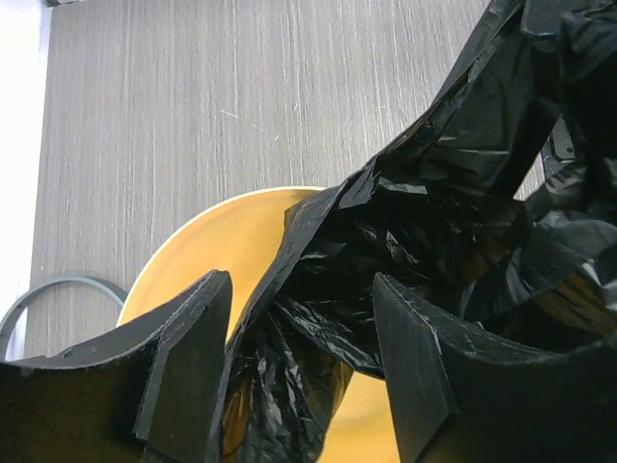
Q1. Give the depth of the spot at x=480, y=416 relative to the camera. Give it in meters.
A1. 0.061 meters

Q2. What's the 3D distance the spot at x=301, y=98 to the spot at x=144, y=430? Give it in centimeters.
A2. 49.1 centimeters

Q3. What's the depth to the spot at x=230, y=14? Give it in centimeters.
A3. 55.4 centimeters

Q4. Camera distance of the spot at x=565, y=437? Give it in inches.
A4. 1.8 inches

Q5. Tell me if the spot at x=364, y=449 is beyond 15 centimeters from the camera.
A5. yes

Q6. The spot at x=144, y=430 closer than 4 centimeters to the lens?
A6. no

